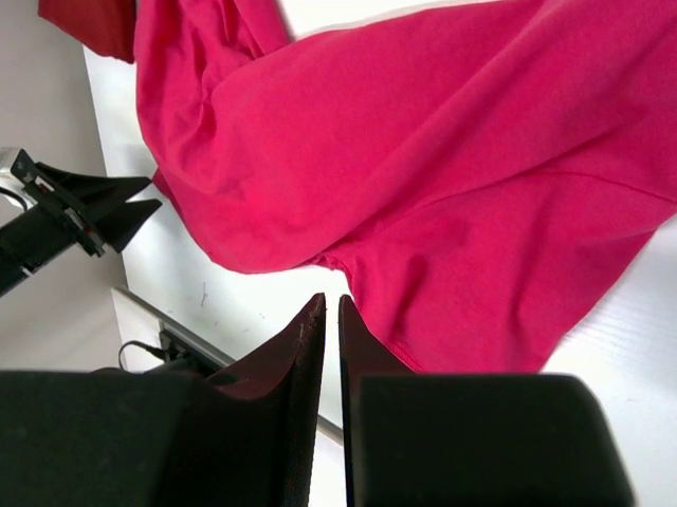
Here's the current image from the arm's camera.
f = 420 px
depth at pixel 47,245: 42.6 centimeters
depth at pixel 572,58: 17.2 centimeters
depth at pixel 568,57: 17.3 centimeters
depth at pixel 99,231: 45.9 centimeters
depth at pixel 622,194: 18.9 centimeters
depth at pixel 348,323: 11.4 centimeters
